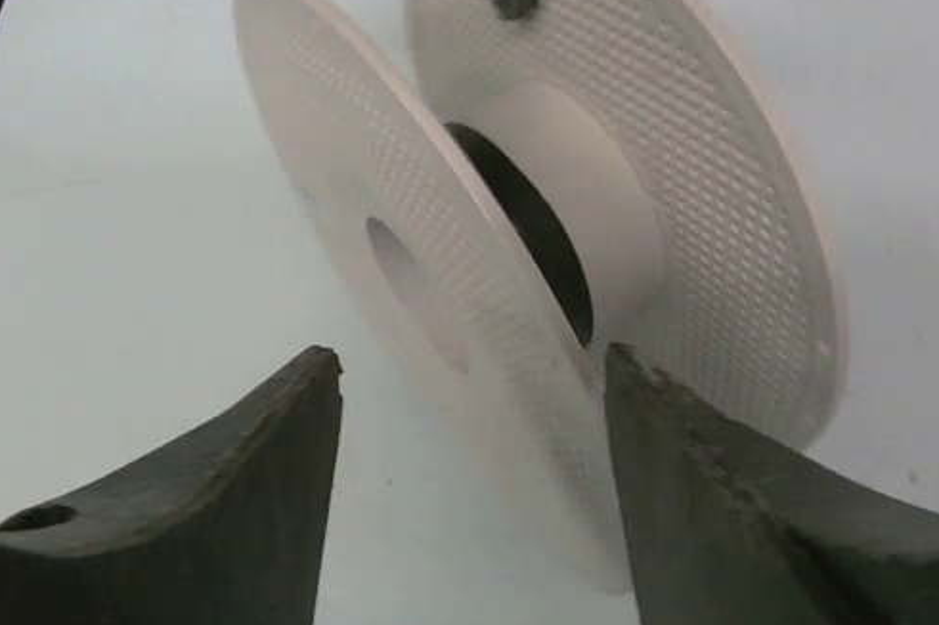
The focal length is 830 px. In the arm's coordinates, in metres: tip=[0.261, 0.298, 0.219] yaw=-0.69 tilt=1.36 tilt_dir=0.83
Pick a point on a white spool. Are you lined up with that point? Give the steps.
White spool: pixel (607, 96)
Where the gripper would land, going straight down: (362, 535)
Offset right in the picture ≈ 0.039 m
Offset up in the picture ≈ 0.082 m
Picture right, in the arm's axes = (cos(yaw), sin(yaw)) = (cos(-0.69), sin(-0.69)) = (0.771, -0.637)
Picture up, in the arm's axes = (-sin(yaw), cos(yaw)) = (0.637, 0.771)
Move = offset right × picture right + offset up × picture up = 0.039 × (0.771, -0.637) + 0.082 × (0.637, 0.771) = (0.082, 0.038) m
Target = tip + move = (0.261, 0.298) + (0.082, 0.038) = (0.343, 0.336) m
Distance to move = √(0.082² + 0.038²) = 0.090 m
Lined up (within 0.02 m)? 0.090 ≥ 0.02, so no
